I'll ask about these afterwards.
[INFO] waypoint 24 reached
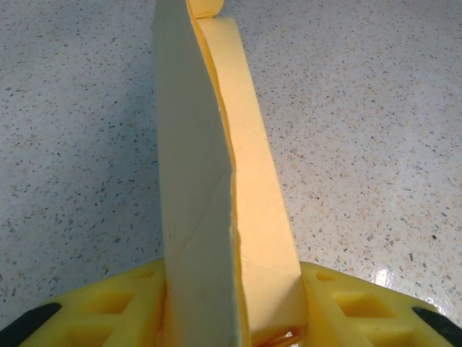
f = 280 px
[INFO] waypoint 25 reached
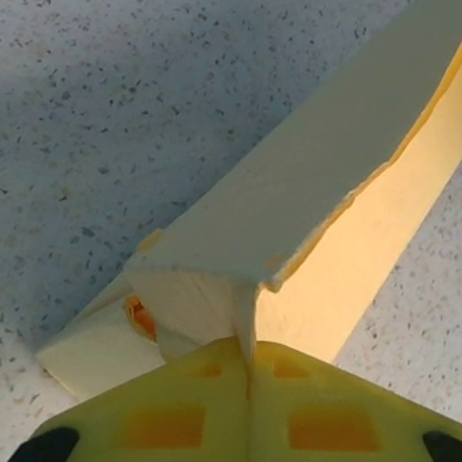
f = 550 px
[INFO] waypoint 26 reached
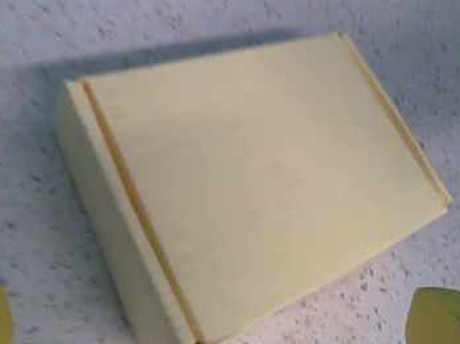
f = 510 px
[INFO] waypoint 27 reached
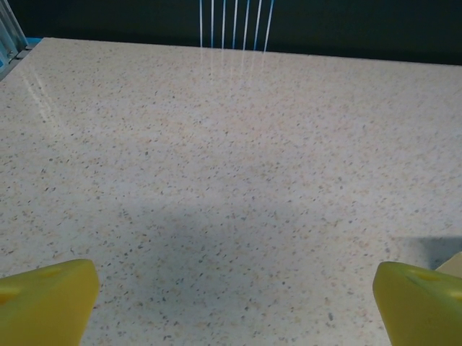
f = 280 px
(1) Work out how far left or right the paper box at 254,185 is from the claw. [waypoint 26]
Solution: 0.7 inches to the right
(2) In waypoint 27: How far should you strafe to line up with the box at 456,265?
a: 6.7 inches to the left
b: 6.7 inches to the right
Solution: b: 6.7 inches to the right
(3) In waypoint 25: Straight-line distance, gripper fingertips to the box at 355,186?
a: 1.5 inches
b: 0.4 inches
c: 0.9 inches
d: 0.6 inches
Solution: a: 1.5 inches
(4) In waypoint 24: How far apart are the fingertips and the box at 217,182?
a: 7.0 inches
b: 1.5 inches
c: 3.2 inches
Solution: b: 1.5 inches
